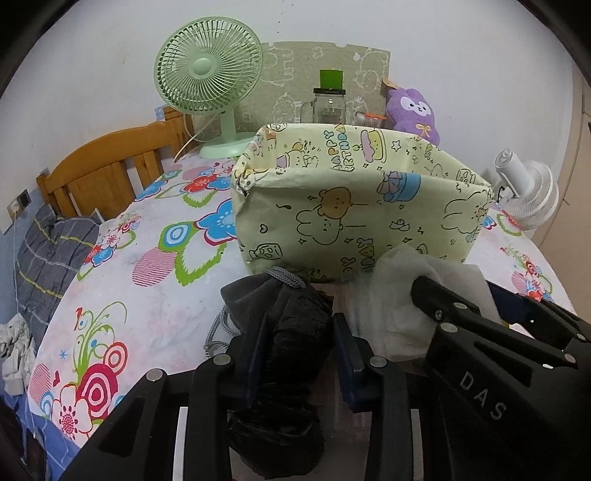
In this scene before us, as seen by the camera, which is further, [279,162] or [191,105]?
[191,105]

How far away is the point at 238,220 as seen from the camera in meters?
0.138

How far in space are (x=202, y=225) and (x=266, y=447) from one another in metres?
0.239

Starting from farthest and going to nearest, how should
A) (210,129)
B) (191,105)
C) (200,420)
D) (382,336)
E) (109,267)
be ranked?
(210,129), (191,105), (109,267), (382,336), (200,420)

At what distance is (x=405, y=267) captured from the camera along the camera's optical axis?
0.124m

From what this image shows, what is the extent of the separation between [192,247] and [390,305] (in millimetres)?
200

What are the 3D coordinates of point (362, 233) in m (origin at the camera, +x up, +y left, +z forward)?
(0.017, -0.044, 0.148)

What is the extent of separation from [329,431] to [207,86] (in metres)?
0.492

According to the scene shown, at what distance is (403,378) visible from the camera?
63 mm

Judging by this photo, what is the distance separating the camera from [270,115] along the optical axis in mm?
536

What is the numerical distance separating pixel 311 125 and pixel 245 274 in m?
0.177

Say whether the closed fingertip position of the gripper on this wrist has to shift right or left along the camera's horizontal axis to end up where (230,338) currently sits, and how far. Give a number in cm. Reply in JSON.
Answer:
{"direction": "left", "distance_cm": 4.8}

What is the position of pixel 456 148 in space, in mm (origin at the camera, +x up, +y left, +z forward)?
(372, -537, 562)

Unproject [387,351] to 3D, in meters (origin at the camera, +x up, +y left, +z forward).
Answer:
(-0.051, -0.049, 0.110)

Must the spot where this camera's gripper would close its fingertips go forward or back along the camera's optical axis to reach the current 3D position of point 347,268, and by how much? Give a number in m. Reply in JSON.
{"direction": "forward", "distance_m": 0.041}

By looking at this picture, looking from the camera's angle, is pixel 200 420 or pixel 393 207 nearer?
pixel 200 420

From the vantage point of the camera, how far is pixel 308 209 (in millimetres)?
135

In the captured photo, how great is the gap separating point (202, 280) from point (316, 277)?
3.97 inches

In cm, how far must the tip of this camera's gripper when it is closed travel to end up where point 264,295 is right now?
2.4

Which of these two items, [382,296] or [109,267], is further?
[109,267]

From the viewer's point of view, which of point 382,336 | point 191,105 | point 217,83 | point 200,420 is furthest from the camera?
point 191,105

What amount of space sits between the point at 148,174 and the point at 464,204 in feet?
2.642

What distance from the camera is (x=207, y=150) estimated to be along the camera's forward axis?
45.2cm

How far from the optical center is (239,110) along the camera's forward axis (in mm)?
520

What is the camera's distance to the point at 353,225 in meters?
0.143

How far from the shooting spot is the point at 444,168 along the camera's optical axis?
0.180 metres

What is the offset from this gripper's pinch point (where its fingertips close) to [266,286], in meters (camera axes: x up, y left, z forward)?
(0.018, 0.019, 0.007)
